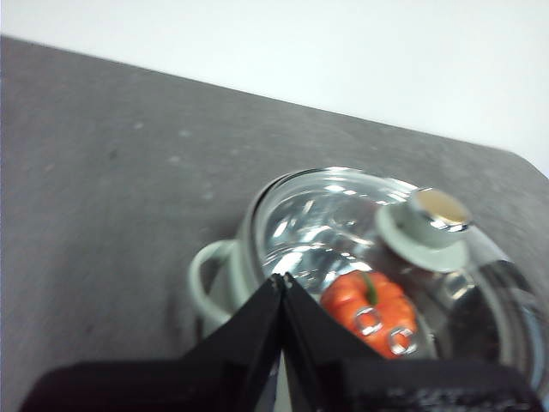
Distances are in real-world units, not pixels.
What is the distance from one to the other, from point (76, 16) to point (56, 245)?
0.443 metres

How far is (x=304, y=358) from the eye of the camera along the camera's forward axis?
8.3cm

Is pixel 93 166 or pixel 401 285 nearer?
pixel 401 285

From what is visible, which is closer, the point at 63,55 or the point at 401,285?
the point at 401,285

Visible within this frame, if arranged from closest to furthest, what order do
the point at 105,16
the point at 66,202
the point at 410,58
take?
the point at 66,202 → the point at 105,16 → the point at 410,58

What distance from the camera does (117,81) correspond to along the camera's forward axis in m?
0.636

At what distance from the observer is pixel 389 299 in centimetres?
32.1

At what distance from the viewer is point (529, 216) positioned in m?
0.766

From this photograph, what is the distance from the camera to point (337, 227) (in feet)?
1.330

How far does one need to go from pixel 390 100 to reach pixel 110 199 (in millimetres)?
665

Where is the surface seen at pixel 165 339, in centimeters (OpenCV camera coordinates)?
(-10.0, 11.5, 33.8)

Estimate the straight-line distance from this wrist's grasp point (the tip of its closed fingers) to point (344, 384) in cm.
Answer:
8.0

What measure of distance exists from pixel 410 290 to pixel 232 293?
19.1 cm

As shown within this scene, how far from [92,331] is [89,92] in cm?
40.3

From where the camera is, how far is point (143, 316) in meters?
0.347

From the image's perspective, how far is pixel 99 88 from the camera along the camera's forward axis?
0.602 m

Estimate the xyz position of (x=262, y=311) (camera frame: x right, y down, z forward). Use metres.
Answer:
(-0.005, 0.027, 0.101)

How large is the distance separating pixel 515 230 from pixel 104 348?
2.264ft

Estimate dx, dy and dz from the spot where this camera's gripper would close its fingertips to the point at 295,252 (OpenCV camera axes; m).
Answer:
(0.015, 0.020, 0.259)

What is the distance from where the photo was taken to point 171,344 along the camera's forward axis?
1.103 ft

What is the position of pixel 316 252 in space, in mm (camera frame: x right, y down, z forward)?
(37, 48, 406)

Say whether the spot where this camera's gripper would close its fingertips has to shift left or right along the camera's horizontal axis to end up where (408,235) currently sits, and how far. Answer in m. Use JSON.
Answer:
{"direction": "right", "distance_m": 0.088}

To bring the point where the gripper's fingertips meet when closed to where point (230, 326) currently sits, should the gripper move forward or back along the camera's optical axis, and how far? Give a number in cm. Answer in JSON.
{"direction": "back", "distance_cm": 4.0}

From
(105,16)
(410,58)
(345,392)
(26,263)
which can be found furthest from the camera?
(410,58)

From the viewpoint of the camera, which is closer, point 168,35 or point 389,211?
point 389,211

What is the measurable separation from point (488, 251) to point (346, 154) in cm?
38.6

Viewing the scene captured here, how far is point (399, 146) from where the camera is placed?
819mm
